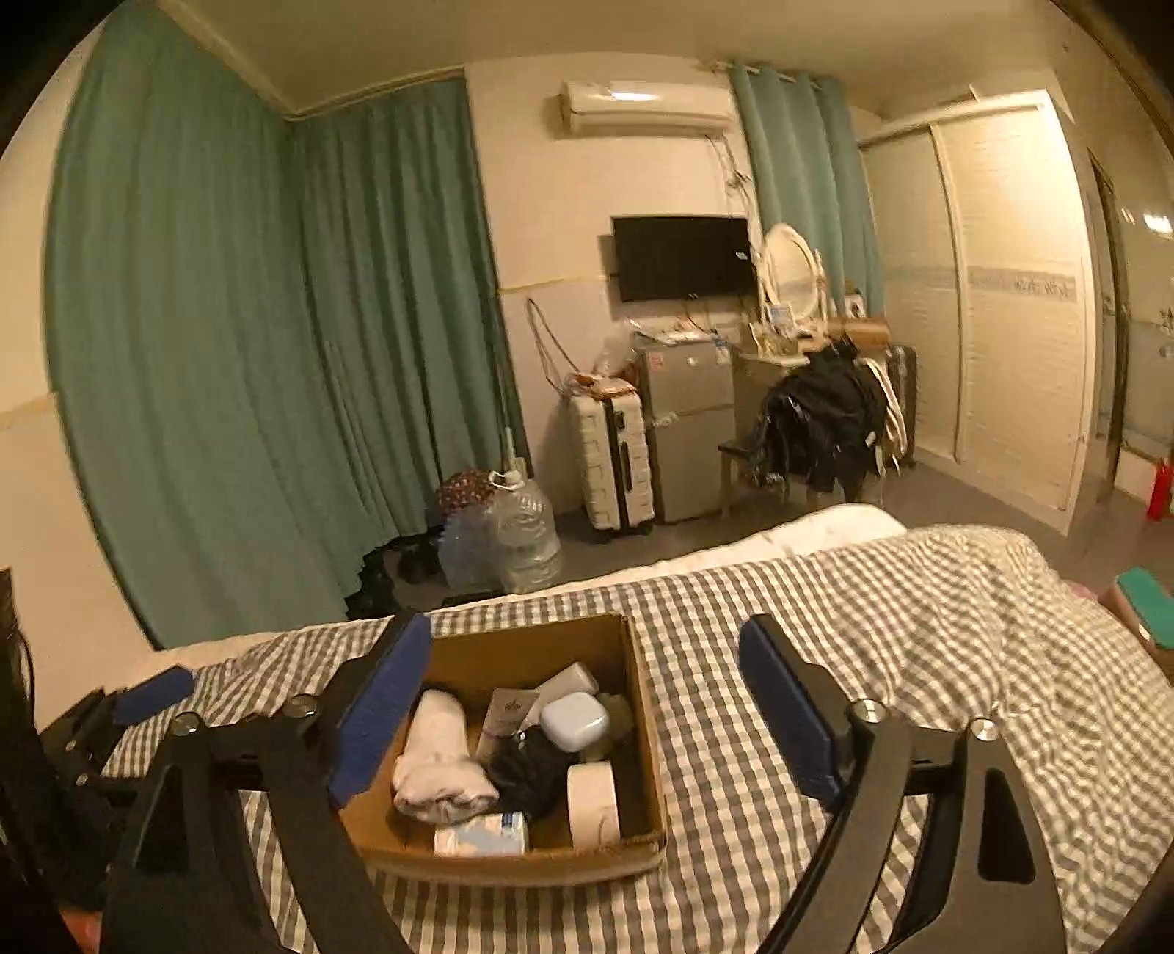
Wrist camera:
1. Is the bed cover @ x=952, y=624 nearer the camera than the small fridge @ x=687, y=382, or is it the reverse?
the bed cover
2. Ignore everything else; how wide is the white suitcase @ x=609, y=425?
approximately 28.5cm
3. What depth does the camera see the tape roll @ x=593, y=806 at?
approximately 22.8cm
